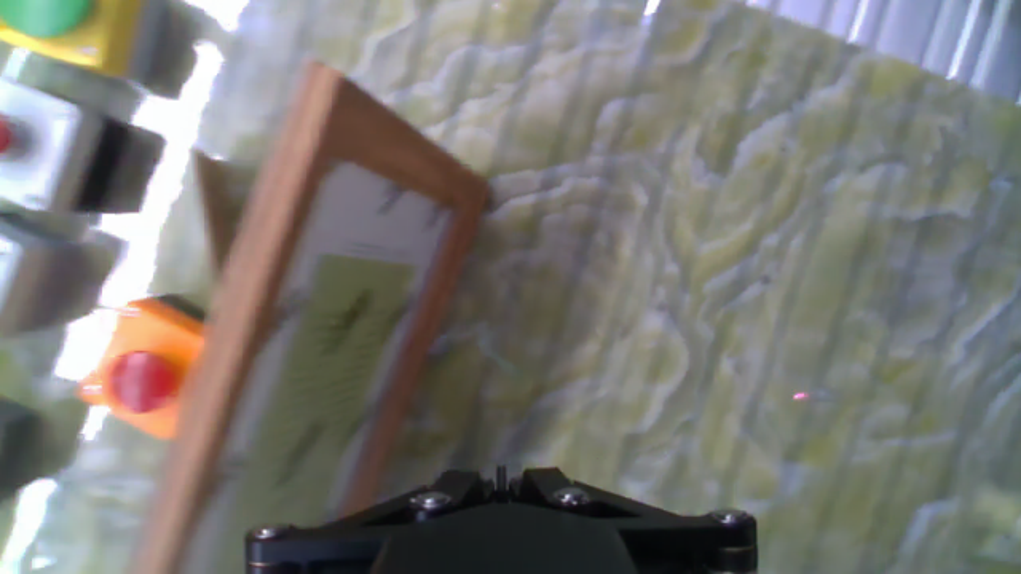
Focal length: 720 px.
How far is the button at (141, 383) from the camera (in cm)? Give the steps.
Real size ≈ 4.1 cm
Edges: (110, 383), (177, 383)
Size in the image = 177 - 110 = 67 px
Depth = focal length × real size / size in the image = 720 × 4.1 / 67 = 44.1 cm
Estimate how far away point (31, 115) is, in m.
0.457
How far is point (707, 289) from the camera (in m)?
0.543
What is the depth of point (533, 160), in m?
0.535
